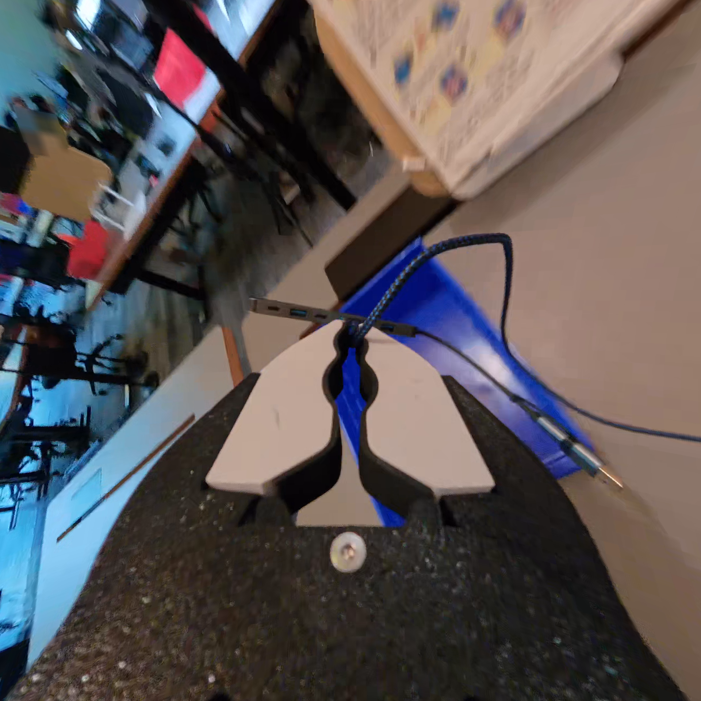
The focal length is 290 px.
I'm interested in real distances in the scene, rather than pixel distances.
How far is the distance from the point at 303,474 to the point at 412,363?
0.168ft

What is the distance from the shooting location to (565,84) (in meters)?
0.301

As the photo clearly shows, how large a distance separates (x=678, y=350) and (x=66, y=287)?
5.429m

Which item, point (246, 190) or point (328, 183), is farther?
point (246, 190)

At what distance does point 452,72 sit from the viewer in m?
0.300

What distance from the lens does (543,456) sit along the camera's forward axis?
33.3 cm

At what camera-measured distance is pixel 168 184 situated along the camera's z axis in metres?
1.336

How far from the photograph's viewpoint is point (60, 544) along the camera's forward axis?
100.6cm

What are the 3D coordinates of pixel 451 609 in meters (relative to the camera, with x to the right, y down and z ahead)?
(0.015, 0.038, 0.043)

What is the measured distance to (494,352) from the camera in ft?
1.270

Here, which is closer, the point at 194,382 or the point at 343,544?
the point at 343,544

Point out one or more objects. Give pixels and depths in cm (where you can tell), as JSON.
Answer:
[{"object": "slim grey hub", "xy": [292, 311], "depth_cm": 15.4}, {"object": "blue-black braided cable", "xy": [402, 280]}, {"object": "metal USB plug", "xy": [580, 455], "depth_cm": 25.2}]

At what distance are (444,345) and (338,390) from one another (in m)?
0.349

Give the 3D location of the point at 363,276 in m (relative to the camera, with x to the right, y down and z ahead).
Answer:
(0.023, -0.137, 0.544)

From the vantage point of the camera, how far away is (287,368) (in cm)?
9.7

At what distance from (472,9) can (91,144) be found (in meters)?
6.392

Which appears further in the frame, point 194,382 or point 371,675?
point 194,382

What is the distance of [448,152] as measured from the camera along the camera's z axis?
337 millimetres
